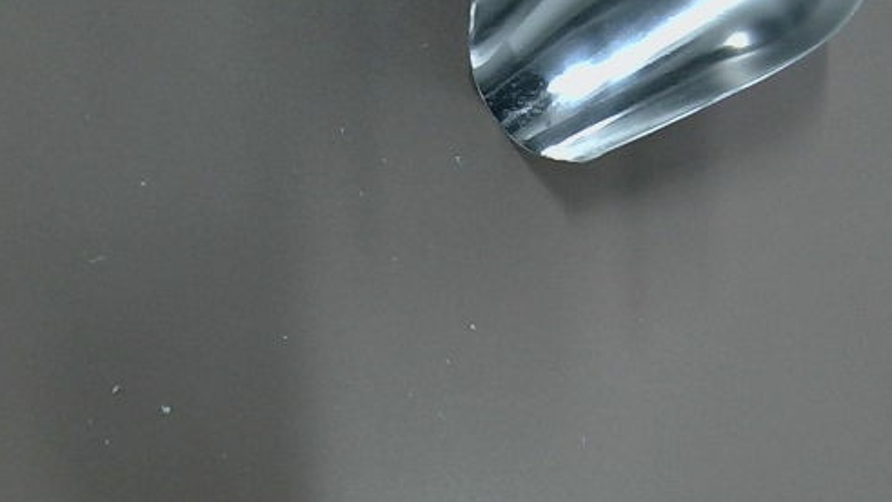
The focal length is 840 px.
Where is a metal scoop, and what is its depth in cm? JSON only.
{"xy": [620, 20], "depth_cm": 29.6}
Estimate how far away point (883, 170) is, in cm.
33.0
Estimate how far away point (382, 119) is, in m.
0.315
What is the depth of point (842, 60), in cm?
32.6
